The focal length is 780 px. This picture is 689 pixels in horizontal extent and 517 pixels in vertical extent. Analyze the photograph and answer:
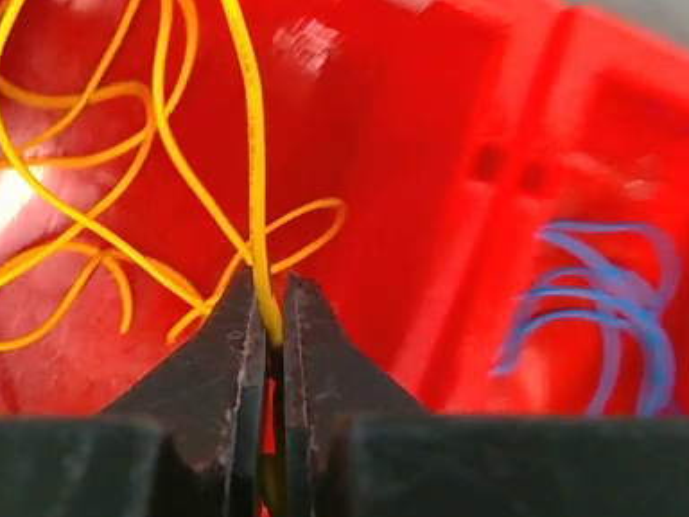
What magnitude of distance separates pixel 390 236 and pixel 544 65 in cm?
5.1

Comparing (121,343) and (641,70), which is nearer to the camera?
(641,70)

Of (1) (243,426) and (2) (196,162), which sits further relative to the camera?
(2) (196,162)

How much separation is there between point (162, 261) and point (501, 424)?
18.2 cm

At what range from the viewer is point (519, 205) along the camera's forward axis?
0.151 m

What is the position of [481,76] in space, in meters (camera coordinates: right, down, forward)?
(0.027, -0.036, 0.152)

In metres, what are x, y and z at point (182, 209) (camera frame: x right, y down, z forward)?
(-0.044, -0.014, 0.208)

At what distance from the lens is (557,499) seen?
1.33 inches

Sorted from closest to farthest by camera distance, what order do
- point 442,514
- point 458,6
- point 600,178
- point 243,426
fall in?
1. point 442,514
2. point 243,426
3. point 458,6
4. point 600,178

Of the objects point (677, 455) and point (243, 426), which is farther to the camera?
point (243, 426)

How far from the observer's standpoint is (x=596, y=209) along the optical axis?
24.2cm

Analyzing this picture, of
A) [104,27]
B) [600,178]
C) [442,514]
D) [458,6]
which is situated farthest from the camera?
[600,178]

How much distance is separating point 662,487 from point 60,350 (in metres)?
0.195

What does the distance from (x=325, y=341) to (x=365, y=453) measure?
0.236 feet

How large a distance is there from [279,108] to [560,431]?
0.185 meters

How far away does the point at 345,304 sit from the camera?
0.630 ft

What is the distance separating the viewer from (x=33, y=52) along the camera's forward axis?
0.192 metres

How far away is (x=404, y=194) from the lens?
6.95 inches

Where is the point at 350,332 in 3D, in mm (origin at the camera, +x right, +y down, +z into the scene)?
(1, 17, 182)

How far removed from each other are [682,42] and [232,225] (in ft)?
0.504

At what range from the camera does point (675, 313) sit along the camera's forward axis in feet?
0.827

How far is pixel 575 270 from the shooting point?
0.789 feet

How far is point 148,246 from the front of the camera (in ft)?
0.679
